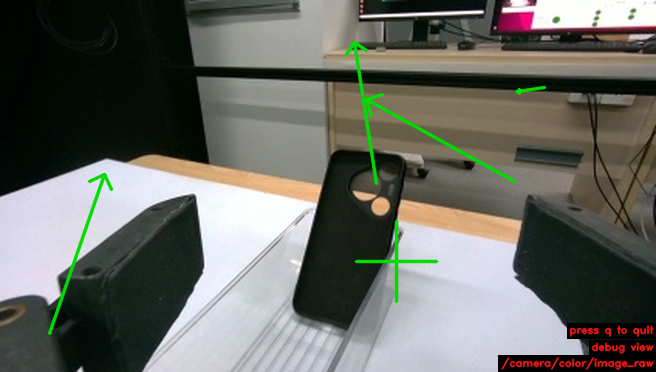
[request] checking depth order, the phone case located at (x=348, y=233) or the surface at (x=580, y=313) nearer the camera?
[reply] surface at (x=580, y=313)
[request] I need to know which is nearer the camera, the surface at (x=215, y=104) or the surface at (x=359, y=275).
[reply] surface at (x=359, y=275)
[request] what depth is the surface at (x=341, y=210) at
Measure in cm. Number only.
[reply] 32.5
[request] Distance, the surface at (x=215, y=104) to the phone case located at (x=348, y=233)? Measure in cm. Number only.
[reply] 171.6
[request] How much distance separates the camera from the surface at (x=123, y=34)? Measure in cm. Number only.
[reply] 143.8
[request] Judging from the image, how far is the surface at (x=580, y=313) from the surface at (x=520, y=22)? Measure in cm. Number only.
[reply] 173.1
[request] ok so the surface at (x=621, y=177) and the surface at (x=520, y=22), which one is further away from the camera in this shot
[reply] surface at (x=520, y=22)
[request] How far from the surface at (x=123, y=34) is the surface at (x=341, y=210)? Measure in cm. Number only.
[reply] 157.7
